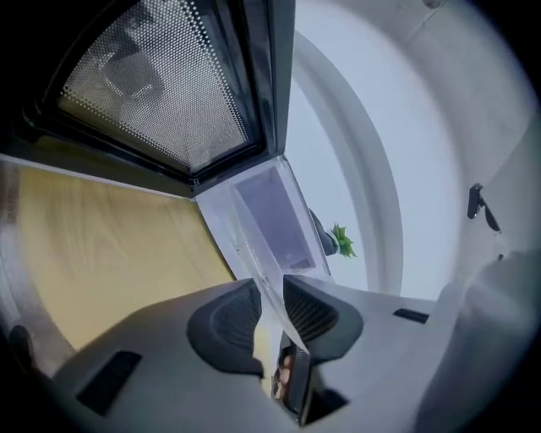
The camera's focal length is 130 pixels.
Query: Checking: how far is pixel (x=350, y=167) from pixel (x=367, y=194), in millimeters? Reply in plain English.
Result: The segment joining pixel (x=350, y=167) and pixel (x=367, y=194) has a length of 162 millimetres.
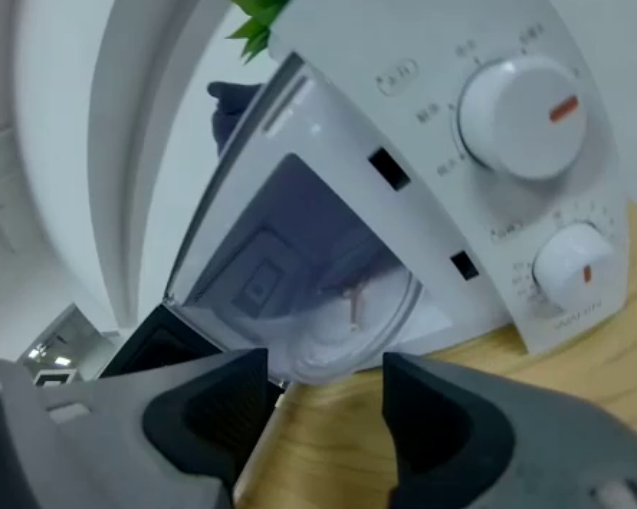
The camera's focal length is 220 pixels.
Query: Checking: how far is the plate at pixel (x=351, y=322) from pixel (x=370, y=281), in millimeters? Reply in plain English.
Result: The segment joining the plate at pixel (x=351, y=322) and pixel (x=370, y=281) has a length of 69 millimetres.
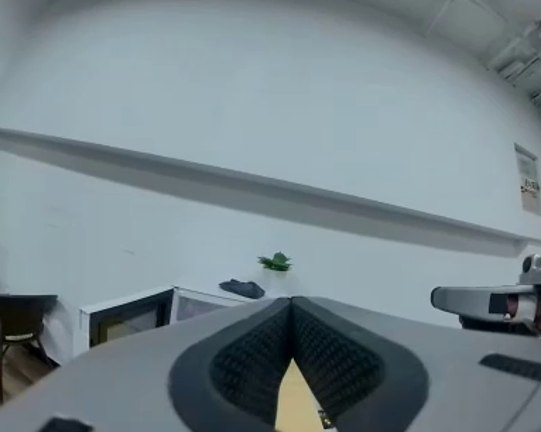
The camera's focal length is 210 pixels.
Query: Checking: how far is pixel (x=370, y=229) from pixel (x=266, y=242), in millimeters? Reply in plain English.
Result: The segment joining pixel (x=370, y=229) and pixel (x=266, y=242) has a length of 551 millimetres.
